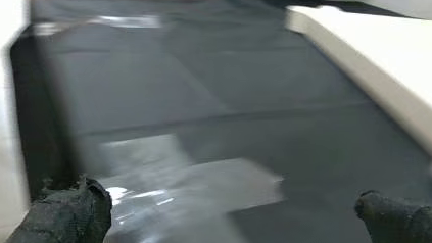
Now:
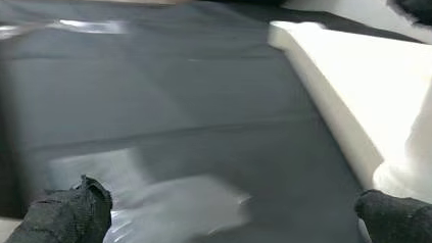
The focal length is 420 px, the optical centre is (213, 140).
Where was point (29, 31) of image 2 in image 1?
[70, 27]
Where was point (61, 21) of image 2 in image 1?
[100, 17]
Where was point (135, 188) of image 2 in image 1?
[175, 169]
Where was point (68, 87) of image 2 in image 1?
[110, 77]
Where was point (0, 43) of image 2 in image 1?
[44, 39]
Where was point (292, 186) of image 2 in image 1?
[325, 169]
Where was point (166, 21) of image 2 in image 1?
[199, 15]
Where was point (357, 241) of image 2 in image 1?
hidden
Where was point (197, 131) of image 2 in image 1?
[232, 118]
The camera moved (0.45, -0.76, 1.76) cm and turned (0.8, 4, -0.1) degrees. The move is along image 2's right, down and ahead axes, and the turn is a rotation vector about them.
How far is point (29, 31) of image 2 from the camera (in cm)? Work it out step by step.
Same point in image 1: (70, 27)
Lens distortion: small
With the camera's turn undone = (70, 27) rotated by (-0.8, -4, 0.1) degrees = (37, 30)
Parallax in x = 37 - 29 = 8 px, too small to triangulate
Estimated depth ≈ 56.5 cm
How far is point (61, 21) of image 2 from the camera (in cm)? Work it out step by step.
Same point in image 1: (100, 17)
Lens distortion: small
With the camera's turn undone = (100, 17) rotated by (-0.8, -4, 0.1) degrees = (69, 21)
Parallax in x = 69 - 61 = 8 px, too small to triangulate
Estimated depth ≈ 63.2 cm
